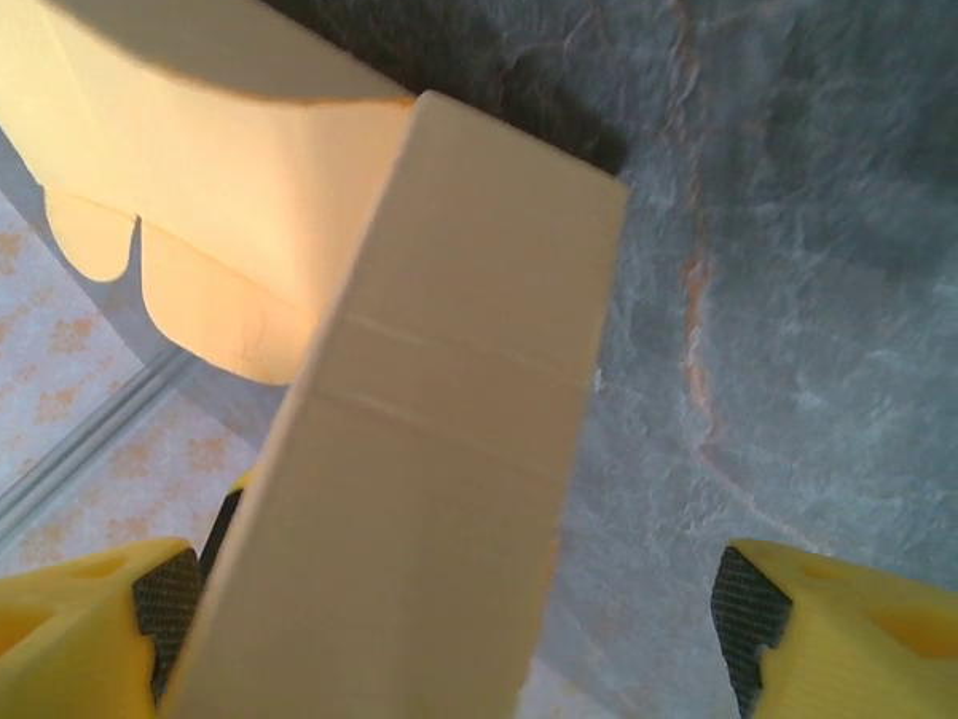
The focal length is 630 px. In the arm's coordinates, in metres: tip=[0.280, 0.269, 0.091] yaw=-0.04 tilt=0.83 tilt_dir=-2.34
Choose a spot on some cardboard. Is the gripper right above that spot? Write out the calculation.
Cardboard: at (378, 587)
Going straight down, the gripper lands at: (680, 243)
Gap right in the image ≈ -0.005 m
Gap up in the image ≈ 0.011 m (as if seen from straight overhead; perspective puts the point's pixel below the landing spot)
Image right, in the arm's axes = (cos(yaw), sin(yaw)) = (cos(-0.04), sin(-0.04)) = (0.999, -0.040)
Image up, in the arm's axes = (-sin(yaw), cos(yaw)) = (0.040, 0.999)
Move = gap right * image right + gap up * image up = -0.005 * (0.999, -0.040) + 0.011 * (0.040, 0.999) = (-0.005, 0.011) m
Goal = tip + move = (0.280, 0.269) + (-0.005, 0.011) = (0.275, 0.280) m
Distance to move = sqrt((-0.005)^2 + 0.011^2) = 0.012 m
Lined up (within 0.02 m)? 0.012 < 0.02, so yes
